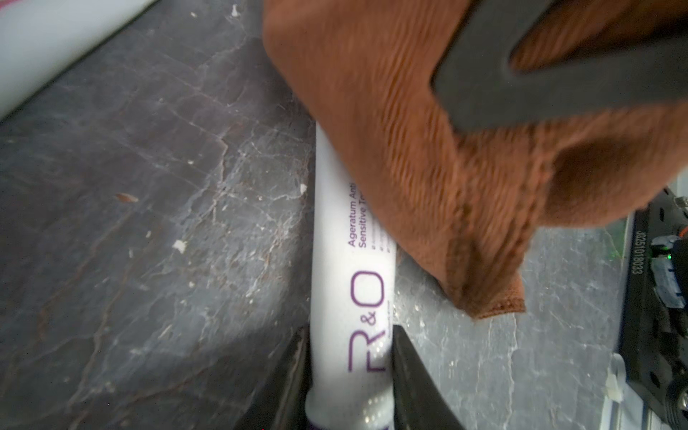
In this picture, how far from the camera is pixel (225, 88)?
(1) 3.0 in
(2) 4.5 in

2

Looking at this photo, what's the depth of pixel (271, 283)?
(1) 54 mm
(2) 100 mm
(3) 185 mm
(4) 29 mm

2

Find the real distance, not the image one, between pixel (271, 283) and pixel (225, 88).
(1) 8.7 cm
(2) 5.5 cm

1

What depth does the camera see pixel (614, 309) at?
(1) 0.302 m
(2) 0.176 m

2

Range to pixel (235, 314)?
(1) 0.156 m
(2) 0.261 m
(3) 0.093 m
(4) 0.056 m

3

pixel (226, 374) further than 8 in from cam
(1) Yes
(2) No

2

